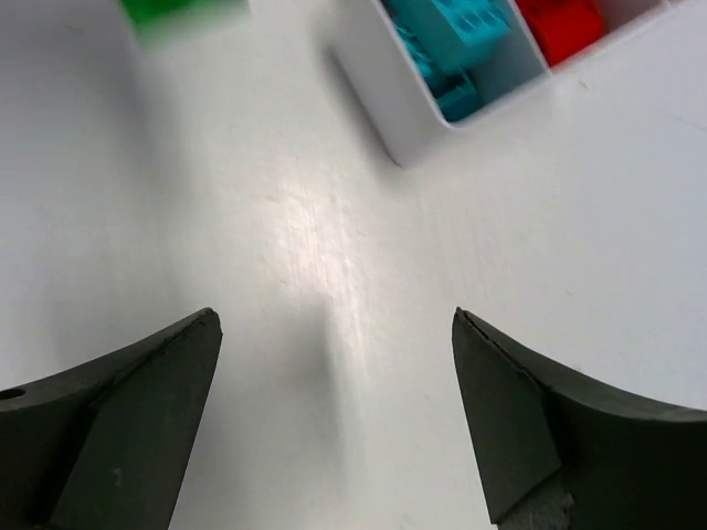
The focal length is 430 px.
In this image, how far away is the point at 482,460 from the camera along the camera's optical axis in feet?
0.38

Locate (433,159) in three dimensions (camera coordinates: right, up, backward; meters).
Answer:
(0.052, 0.073, -0.281)

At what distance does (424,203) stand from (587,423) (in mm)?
223

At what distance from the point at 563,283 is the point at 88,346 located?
0.30 m

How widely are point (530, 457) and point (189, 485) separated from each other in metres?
0.21

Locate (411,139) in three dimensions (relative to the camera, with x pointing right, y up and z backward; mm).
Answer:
(32, 73, -240)

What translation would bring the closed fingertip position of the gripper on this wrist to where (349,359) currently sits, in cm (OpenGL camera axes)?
(0.4, -3.6, -11.1)

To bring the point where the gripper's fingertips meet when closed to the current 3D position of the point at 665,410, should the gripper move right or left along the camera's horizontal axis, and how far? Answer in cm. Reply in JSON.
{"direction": "right", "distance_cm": 5.7}

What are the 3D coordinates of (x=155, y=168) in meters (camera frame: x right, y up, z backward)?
(-0.111, 0.058, -0.240)

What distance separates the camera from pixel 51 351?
22.2 centimetres

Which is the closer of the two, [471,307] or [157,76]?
[157,76]

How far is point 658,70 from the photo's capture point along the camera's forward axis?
33.1 centimetres

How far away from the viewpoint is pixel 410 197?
10.86 inches

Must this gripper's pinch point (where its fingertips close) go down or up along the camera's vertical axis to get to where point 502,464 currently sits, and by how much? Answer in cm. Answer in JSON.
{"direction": "down", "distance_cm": 2.9}

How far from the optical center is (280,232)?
255 mm

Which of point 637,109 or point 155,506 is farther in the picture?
point 637,109

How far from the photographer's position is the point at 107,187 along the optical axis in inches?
9.19

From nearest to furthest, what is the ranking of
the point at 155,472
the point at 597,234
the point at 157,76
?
the point at 155,472 → the point at 157,76 → the point at 597,234

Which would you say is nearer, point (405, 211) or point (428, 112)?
point (428, 112)

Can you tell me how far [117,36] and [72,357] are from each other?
0.582 ft

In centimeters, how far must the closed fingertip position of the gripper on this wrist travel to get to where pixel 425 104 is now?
12.2

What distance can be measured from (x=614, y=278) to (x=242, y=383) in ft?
0.88

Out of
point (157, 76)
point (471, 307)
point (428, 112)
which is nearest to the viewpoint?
point (428, 112)

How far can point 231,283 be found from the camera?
246 millimetres

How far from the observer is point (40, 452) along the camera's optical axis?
0.06m

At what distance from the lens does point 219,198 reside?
247mm

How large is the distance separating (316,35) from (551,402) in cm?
26.1
